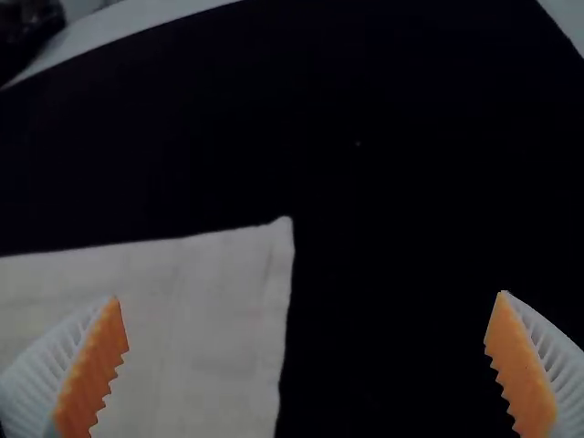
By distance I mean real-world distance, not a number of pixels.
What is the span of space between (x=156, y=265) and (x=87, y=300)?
6.9cm

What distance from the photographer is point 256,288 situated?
1.108ft

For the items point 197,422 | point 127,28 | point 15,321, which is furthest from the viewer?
point 127,28

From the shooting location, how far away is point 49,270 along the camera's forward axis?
406 millimetres

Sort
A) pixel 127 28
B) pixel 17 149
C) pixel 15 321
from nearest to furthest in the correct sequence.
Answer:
pixel 15 321 < pixel 17 149 < pixel 127 28

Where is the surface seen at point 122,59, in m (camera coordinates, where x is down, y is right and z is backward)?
(-0.243, -0.253, -0.648)

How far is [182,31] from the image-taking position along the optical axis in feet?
2.129

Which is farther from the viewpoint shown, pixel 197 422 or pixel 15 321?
pixel 15 321

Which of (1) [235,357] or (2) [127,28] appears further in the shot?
(2) [127,28]

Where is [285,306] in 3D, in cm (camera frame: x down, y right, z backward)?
(5.0, -0.9, -32.3)

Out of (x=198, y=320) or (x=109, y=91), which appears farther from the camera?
(x=109, y=91)

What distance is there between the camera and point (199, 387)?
302 mm

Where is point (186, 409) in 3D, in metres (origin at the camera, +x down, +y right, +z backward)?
(0.114, -0.071, -0.293)

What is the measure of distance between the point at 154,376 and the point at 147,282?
0.267 feet

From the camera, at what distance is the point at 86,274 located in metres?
0.391

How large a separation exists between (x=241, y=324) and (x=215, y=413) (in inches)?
2.52

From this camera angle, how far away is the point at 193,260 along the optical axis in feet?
1.211

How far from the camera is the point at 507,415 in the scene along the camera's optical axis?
23.7cm

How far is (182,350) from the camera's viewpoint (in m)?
0.322

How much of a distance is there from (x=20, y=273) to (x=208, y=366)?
0.788ft

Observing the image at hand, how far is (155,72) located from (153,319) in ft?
1.199

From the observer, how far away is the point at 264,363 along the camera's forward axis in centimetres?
30.0
